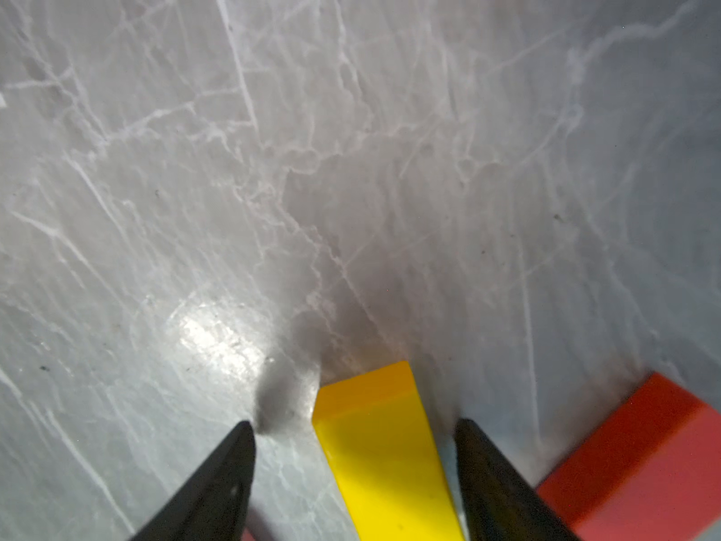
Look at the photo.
The distance from the camera to the red block at x=654, y=459 is 8 cm.
From the lens, the yellow block at x=382, y=450 is about 8 cm away.
The surface at x=504, y=337 is at a depth of 9 cm.
From the lens, the surface at x=650, y=101 is about 8 cm away.
The surface at x=22, y=381 appears at a camera distance of 10 cm.
